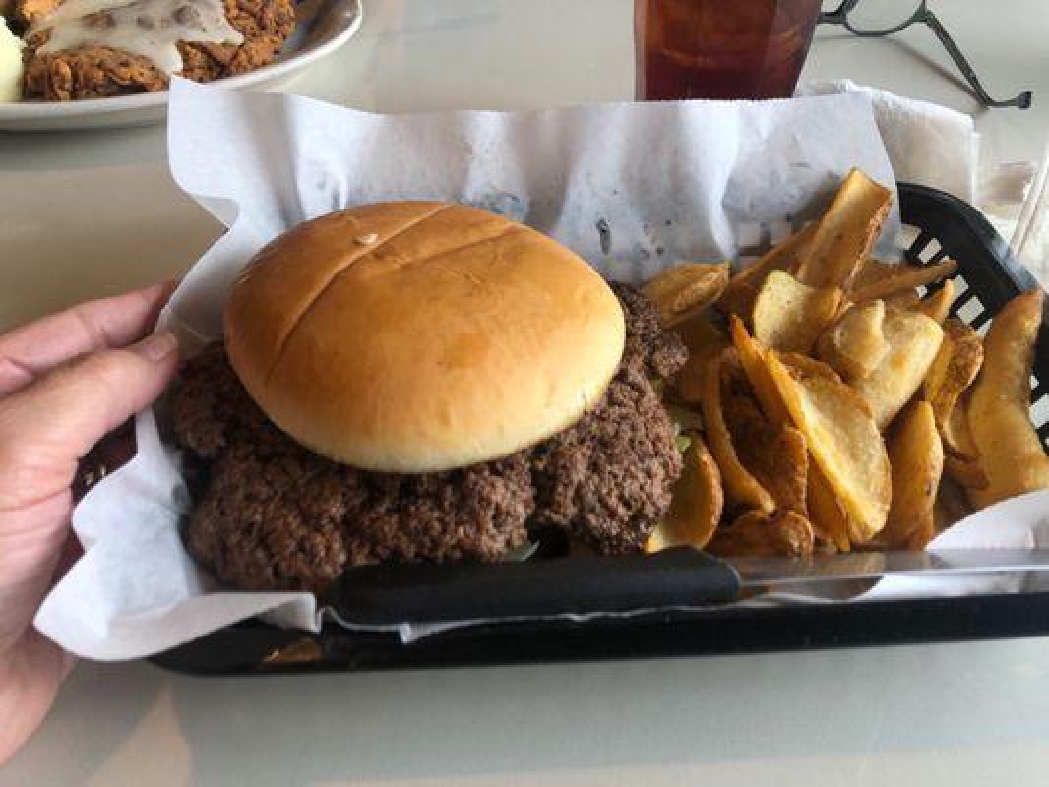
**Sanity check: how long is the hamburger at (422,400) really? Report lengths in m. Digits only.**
0.150

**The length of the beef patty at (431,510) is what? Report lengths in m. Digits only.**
0.141

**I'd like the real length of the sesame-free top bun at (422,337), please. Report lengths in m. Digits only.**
0.117

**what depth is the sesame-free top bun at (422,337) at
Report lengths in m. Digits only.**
0.429

